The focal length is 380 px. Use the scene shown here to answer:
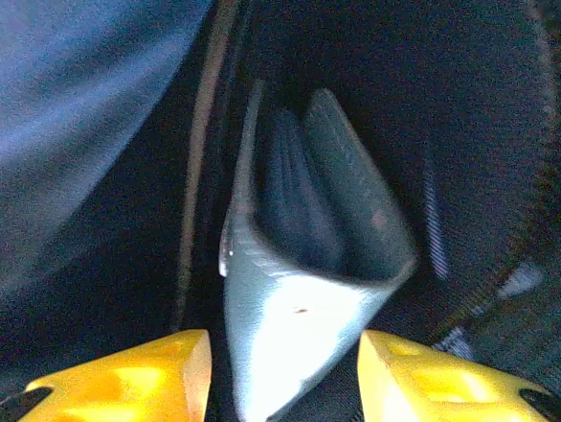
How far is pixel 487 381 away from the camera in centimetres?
6.7

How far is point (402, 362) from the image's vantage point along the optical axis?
0.241 ft

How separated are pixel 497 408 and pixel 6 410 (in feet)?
0.254

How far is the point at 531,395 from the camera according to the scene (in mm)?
62

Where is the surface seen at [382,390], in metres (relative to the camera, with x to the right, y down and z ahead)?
(0.020, 0.036, 0.074)

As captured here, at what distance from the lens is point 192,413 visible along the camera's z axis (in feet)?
0.252

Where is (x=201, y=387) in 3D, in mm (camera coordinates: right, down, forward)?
(-18, 40, 84)

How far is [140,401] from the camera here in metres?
0.061

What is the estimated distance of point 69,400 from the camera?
61mm

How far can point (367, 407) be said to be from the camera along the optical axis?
3.39 inches

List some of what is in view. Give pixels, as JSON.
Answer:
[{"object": "pale grey-blue folded pouch", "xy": [302, 300]}]

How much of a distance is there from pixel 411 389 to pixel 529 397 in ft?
0.063

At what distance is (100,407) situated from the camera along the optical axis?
0.059m

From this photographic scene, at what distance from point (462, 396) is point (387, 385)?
0.57 inches

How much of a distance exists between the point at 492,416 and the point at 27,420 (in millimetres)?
71
